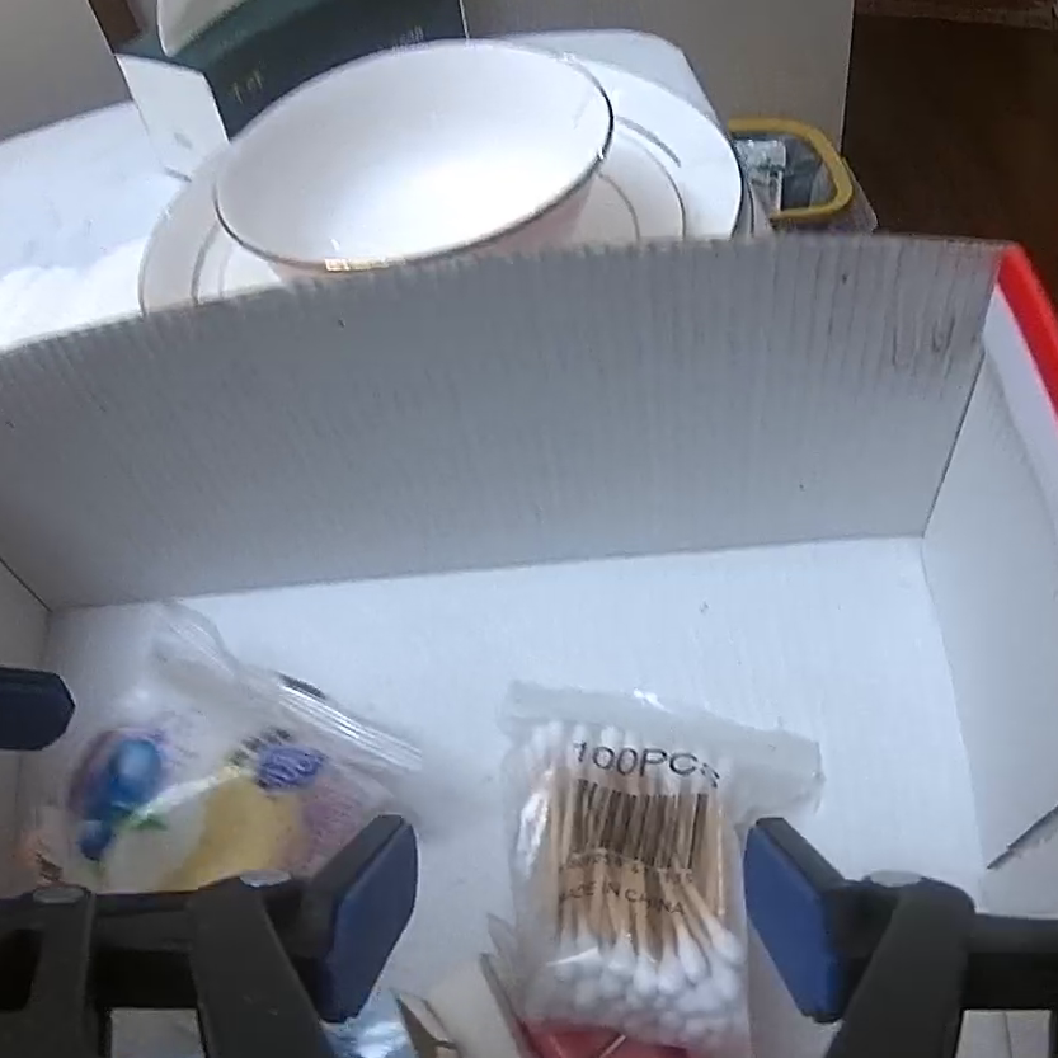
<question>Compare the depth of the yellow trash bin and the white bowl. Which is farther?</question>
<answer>the yellow trash bin</answer>
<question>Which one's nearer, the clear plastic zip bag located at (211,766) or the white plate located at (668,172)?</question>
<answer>the clear plastic zip bag</answer>
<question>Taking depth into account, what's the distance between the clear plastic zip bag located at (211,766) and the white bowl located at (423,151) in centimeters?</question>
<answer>19.9 cm</answer>
